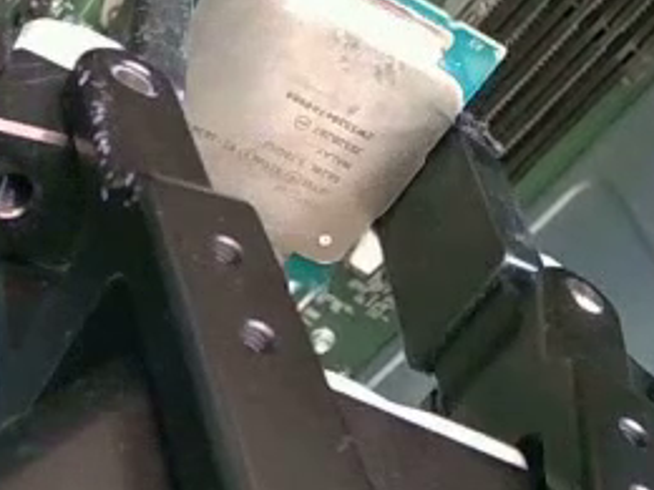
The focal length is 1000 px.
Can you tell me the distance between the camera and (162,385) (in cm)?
7.6

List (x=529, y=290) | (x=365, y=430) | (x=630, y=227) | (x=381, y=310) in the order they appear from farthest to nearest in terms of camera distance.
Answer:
(x=381, y=310)
(x=630, y=227)
(x=529, y=290)
(x=365, y=430)

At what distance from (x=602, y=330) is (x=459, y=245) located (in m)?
0.023

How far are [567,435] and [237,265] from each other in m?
0.035

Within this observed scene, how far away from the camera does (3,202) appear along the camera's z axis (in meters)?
0.102

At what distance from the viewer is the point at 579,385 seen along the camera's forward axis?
10.1 cm

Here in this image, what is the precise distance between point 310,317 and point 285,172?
0.149 m

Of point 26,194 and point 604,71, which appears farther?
point 604,71

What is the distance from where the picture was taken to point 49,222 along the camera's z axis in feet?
0.341

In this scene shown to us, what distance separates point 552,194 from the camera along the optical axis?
0.891 feet

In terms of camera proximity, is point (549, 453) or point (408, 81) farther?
point (408, 81)

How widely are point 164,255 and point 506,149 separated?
0.644ft

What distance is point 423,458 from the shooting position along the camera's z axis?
0.089m

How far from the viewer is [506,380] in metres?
0.114

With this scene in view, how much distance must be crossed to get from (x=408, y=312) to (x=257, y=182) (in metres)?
0.030

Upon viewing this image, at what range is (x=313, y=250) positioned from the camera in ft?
0.521

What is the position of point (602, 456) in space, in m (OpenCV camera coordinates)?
(0.024, 0.018, 0.092)

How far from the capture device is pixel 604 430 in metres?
0.096

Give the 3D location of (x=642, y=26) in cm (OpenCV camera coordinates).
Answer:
(7.7, -5.4, 24.6)

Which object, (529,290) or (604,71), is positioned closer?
(529,290)

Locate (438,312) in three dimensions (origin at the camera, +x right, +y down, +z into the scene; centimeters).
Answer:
(1.4, 0.9, 13.4)

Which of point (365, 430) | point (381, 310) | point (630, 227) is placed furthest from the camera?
point (381, 310)

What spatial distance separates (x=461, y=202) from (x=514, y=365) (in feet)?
0.105
